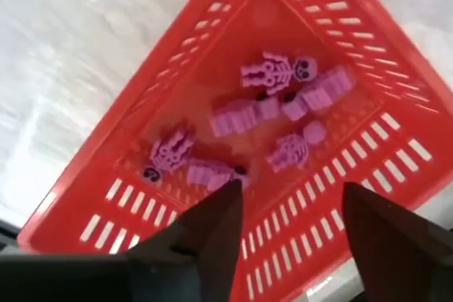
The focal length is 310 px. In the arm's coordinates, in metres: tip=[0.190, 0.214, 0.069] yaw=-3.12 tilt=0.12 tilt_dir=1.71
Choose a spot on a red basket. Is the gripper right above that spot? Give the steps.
Red basket: pixel (272, 111)
Spot straight below the gripper: (283, 125)
Offset right in the picture ~ -0.006 m
Offset up in the picture ~ 0.010 m
Picture right, in the arm's axes = (cos(yaw), sin(yaw)) = (cos(-3.12), sin(-3.12)) = (-1.000, -0.022)
Picture up, in the arm's axes = (-sin(yaw), cos(yaw)) = (0.022, -1.000)
Move = offset right * picture right + offset up * picture up = -0.006 * (-1.000, -0.022) + 0.010 * (0.022, -1.000) = (0.006, -0.010) m
Target = tip + move = (0.190, 0.214) + (0.006, -0.010) = (0.196, 0.204) m
Length of the move = sqrt(0.006**2 + (-0.010)**2) = 0.012 m
Lined up (within 0.02 m)? 0.012 < 0.02, so yes
